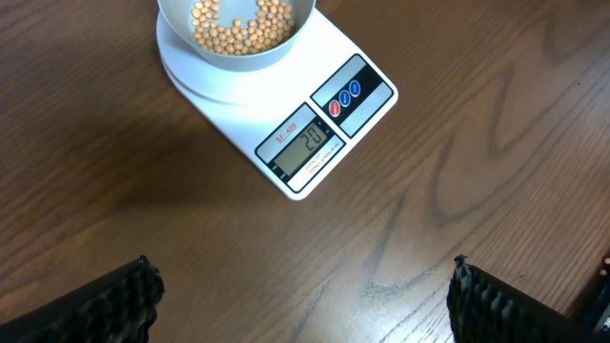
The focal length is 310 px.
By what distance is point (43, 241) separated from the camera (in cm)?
26.4

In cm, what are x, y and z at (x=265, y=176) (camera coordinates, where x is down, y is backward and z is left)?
(0.5, -29.2, 3.9)

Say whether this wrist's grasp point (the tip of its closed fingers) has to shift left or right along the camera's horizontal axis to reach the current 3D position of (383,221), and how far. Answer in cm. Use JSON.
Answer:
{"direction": "right", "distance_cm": 7.4}

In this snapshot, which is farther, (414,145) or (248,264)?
(414,145)

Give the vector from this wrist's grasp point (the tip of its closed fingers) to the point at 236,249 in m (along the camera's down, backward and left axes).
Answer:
(0.036, -0.183, 0.062)

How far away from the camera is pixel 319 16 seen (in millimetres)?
302

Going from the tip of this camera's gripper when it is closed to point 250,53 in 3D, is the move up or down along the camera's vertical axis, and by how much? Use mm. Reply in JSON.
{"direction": "up", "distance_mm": 133}

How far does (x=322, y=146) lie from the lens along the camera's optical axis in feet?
0.94

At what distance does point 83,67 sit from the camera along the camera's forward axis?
29.5cm

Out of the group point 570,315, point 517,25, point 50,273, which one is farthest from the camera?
point 517,25

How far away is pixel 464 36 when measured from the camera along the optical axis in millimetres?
343

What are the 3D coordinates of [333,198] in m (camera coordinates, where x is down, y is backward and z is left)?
(0.025, -0.295, -0.025)

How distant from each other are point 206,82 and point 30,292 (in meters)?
0.23

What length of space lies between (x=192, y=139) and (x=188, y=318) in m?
0.16

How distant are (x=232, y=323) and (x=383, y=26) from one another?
332 millimetres

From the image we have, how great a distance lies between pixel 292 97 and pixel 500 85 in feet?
0.76

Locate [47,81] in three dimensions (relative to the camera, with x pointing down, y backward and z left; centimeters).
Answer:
(-8.5, -28.9, 24.6)

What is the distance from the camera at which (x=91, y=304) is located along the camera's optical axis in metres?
0.07

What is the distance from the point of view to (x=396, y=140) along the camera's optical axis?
1.024 feet

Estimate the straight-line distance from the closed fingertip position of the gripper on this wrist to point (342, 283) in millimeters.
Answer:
201

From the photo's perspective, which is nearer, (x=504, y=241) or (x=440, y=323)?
(x=440, y=323)

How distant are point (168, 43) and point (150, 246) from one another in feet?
0.58

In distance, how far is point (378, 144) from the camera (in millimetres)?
309

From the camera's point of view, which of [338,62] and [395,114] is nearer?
[338,62]

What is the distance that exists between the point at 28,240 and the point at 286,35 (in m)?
0.28

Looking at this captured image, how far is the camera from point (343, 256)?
28.6cm

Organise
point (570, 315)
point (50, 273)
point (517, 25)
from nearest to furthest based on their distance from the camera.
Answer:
1. point (50, 273)
2. point (570, 315)
3. point (517, 25)
